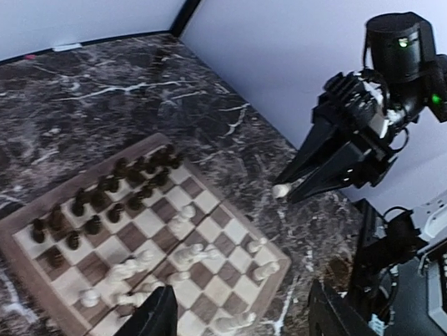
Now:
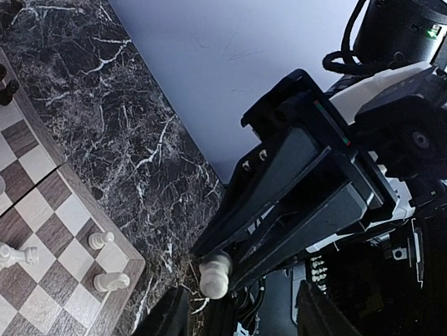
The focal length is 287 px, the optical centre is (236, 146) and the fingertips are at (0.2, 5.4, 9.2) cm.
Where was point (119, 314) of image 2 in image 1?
[271, 297]
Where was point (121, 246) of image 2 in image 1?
[271, 250]
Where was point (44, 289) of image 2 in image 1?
[220, 277]
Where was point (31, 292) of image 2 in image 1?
[211, 279]
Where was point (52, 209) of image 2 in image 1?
[220, 228]
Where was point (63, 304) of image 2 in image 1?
[233, 288]
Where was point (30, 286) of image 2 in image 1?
[210, 275]
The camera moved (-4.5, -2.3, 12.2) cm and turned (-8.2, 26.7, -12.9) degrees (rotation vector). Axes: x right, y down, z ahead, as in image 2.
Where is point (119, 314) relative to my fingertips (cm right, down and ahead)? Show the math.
Same point in image 1: (271, 297)
Lens distortion: too large to triangulate
Depth ~ 23.0 cm
Right of the camera ~ -11.3 cm
Down from the camera ~ 16.3 cm
Offset = (right, down, depth) - fingertips = (-11.3, 16.3, 23.0) - (0.2, 5.4, 9.2) = (-11.5, 10.9, 13.8) cm
Between the fingers? no
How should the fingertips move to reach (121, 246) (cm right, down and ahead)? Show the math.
Same point in image 1: (271, 250)
Lens distortion: too large to triangulate
Depth ~ 27.3 cm
Right of the camera ~ -12.1 cm
Down from the camera ~ 10.5 cm
Offset = (right, down, depth) - fingertips = (-12.1, 10.5, 27.3) - (0.2, 5.4, 9.2) = (-12.3, 5.1, 18.1) cm
Between the fingers? no
